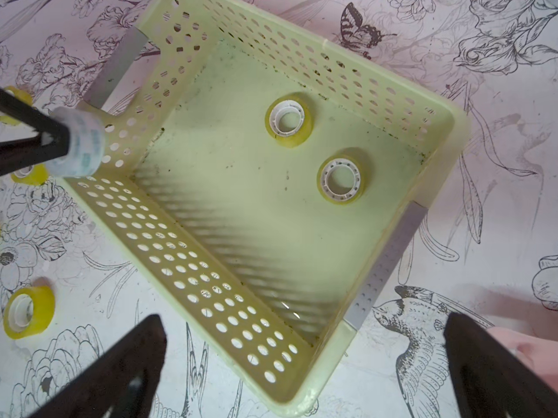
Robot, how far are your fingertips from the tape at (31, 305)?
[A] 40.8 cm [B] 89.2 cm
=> [A] 40.8 cm
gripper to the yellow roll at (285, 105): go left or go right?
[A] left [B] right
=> [A] left
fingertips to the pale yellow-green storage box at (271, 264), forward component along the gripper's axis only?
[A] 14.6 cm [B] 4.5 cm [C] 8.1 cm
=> [A] 14.6 cm
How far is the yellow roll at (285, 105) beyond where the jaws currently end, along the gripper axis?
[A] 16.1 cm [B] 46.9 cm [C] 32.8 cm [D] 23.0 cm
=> [D] 23.0 cm
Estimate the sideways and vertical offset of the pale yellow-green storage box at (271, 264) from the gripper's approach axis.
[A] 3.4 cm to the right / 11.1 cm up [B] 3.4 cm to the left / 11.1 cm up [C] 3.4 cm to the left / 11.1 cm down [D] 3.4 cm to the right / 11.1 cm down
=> [C] 3.4 cm to the left / 11.1 cm down
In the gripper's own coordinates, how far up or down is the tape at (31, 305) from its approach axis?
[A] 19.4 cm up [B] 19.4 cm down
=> [B] 19.4 cm down
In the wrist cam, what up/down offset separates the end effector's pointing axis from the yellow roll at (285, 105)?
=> 0.8 cm up
